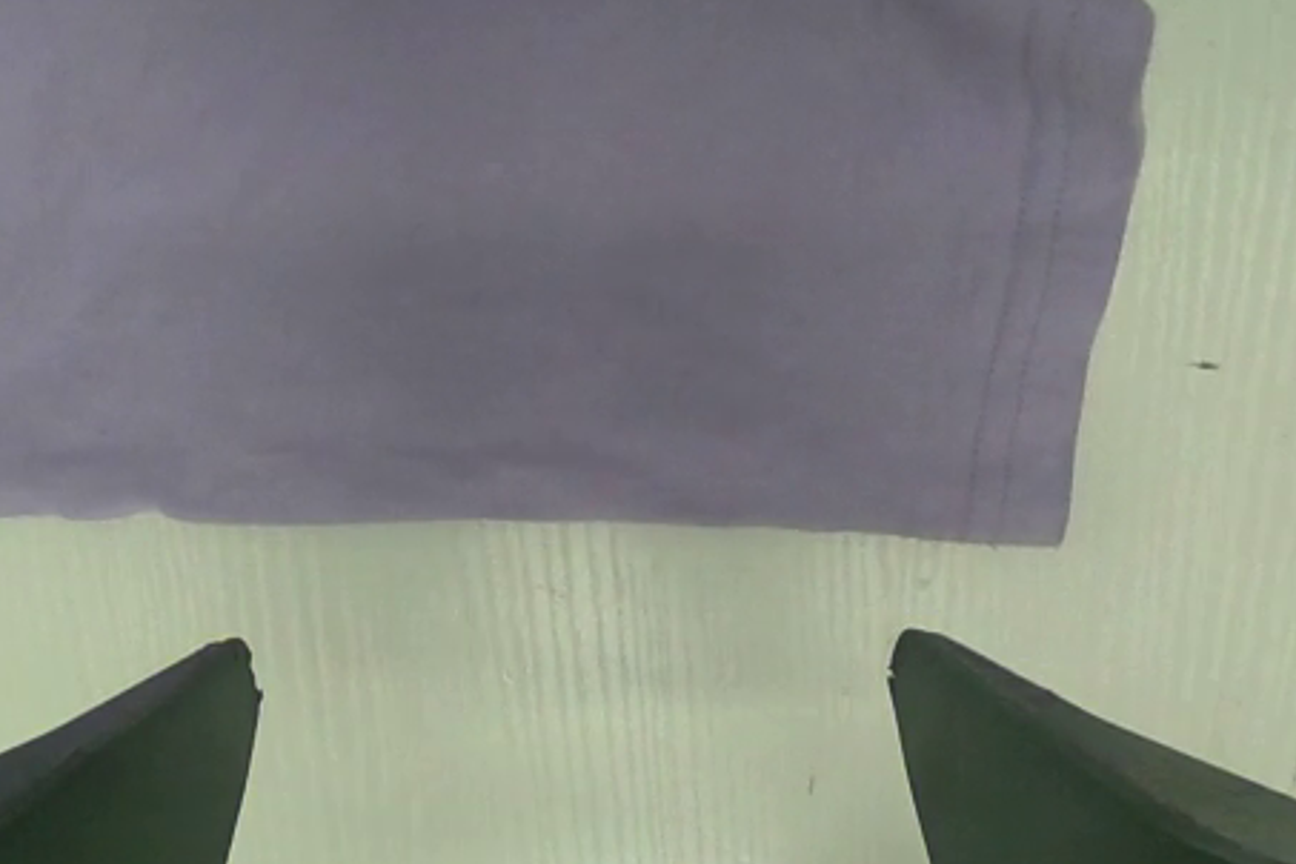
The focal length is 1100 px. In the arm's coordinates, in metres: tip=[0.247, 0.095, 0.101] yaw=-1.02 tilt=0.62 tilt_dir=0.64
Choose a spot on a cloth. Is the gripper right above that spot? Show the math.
Cloth: at (230, 175)
Going straight down, the gripper lands at: (612, 511)
Offset right in the image: about -0.076 m
Offset up in the image: about 0.070 m
Image right, in the arm's axes = (cos(yaw), sin(yaw)) = (cos(-1.02), sin(-1.02)) = (0.523, -0.852)
Image up, in the arm's axes = (-sin(yaw), cos(yaw)) = (0.852, 0.523)
Move = offset right * image right + offset up * image up = -0.076 * (0.523, -0.852) + 0.070 * (0.852, 0.523) = (0.020, 0.101) m
Target = tip + move = (0.247, 0.095) + (0.020, 0.101) = (0.267, 0.196) m
Length of the move = sqrt(0.020^2 + 0.101^2) = 0.103 m
Lined up (within 0.02 m)? 0.103 >= 0.02, so no
